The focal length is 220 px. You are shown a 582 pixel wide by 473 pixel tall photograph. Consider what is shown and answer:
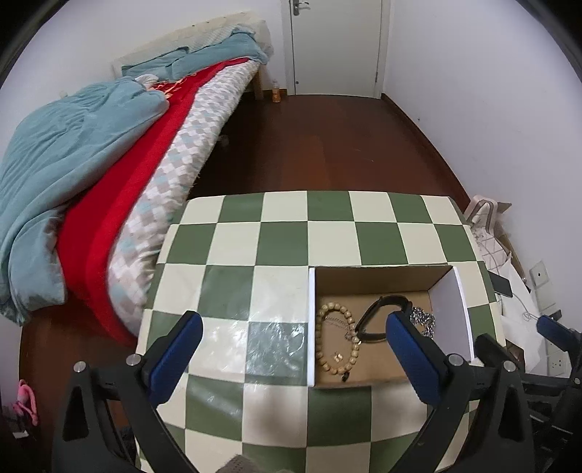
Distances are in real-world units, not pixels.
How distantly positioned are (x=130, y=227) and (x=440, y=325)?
20.58 inches

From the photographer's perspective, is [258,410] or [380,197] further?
[380,197]

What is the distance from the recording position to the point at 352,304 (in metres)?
0.27

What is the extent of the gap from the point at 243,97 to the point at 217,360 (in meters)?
2.26

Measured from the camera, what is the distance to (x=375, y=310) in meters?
0.25

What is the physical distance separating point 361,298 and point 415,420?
0.610ft

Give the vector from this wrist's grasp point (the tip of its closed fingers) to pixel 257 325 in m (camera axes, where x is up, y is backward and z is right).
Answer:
(-0.063, -0.134, -0.043)

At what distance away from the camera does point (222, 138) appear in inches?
50.03

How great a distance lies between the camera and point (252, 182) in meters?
1.07

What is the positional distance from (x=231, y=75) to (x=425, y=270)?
4.113ft

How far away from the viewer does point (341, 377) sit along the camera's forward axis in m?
0.22

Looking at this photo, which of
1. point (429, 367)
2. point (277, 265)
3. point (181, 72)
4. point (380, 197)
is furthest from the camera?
point (181, 72)

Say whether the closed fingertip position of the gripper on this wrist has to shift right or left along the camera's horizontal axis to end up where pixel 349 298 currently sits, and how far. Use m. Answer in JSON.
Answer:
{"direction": "right", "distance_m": 0.074}

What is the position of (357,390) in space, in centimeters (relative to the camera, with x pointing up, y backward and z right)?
(-16.7, -21.3, 7.6)

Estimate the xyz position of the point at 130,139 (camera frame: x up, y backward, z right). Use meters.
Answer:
(0.305, -0.453, -0.459)

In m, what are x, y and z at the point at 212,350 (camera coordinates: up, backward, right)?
(-0.129, -0.246, -0.100)

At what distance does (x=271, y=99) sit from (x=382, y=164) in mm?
1310

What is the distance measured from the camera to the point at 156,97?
0.54 m

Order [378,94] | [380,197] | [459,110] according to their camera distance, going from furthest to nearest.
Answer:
[378,94] → [459,110] → [380,197]

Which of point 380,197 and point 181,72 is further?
point 181,72

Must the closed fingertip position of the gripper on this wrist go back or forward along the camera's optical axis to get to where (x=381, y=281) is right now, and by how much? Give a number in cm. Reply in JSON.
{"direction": "forward", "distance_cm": 11.8}

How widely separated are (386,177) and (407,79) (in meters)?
1.03

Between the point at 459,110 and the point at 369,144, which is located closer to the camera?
the point at 459,110

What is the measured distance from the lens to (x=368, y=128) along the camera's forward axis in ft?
4.51

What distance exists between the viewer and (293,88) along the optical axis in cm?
172.9

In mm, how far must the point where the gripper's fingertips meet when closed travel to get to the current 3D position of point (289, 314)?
149

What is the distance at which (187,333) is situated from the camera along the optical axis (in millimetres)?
94
